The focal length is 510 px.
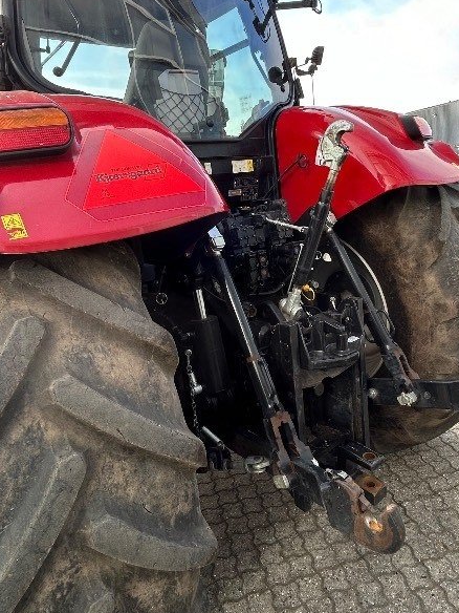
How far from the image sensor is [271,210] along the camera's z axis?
1.99 metres

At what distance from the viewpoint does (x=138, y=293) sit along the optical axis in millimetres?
1152

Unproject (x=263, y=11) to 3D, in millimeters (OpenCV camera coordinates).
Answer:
(163, -1405, 2294)

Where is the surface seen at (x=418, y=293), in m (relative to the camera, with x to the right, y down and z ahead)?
(0.69, -0.05, 1.83)

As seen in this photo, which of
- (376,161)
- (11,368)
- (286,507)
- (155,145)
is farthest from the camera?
(286,507)

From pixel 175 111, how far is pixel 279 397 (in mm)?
1184

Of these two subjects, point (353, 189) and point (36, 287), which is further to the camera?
point (353, 189)

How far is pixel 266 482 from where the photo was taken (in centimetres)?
227

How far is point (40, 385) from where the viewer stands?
0.95m

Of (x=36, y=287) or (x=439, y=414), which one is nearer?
(x=36, y=287)

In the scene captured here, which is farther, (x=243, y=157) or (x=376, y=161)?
(x=243, y=157)

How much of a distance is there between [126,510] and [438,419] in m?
1.41

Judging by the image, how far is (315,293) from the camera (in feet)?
6.30

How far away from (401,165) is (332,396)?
84 cm

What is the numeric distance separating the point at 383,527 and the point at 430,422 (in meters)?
0.95

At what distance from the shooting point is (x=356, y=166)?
179cm

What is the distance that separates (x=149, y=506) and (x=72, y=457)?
0.20 metres

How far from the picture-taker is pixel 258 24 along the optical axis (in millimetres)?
2258

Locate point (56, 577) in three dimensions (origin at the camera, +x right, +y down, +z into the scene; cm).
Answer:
(-31, 48, 96)

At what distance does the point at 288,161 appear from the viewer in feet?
6.92

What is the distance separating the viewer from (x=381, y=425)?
6.88 ft

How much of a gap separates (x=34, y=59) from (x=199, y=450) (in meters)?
1.50

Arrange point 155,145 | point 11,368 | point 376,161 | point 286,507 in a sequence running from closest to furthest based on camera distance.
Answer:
point 11,368 → point 155,145 → point 376,161 → point 286,507
